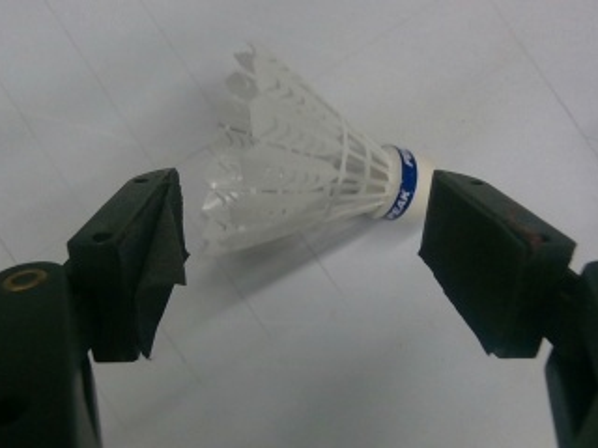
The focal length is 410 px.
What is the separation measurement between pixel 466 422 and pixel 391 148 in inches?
4.33

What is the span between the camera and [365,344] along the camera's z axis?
0.509ft

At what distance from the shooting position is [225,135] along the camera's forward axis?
0.502ft

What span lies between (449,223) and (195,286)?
0.093m

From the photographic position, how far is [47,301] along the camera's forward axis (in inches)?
2.61

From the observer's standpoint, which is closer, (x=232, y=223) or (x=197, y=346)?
(x=232, y=223)

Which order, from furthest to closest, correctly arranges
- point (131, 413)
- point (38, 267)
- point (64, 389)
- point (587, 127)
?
point (587, 127) → point (131, 413) → point (38, 267) → point (64, 389)

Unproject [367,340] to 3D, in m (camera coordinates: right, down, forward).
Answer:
(0.026, 0.045, 0.155)

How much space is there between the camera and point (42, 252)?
5.60 inches

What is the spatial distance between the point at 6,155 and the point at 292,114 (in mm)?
111

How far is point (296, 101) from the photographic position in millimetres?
107

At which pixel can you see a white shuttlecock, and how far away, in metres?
(309, 183), 0.110 metres

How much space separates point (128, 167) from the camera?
148 millimetres

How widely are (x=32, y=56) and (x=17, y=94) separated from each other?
0.015 meters

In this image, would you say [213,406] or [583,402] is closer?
[583,402]

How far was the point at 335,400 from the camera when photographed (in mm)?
152

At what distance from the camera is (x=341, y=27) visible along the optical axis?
6.41 inches

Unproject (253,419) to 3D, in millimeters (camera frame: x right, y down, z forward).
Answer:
(-17, 72, 148)
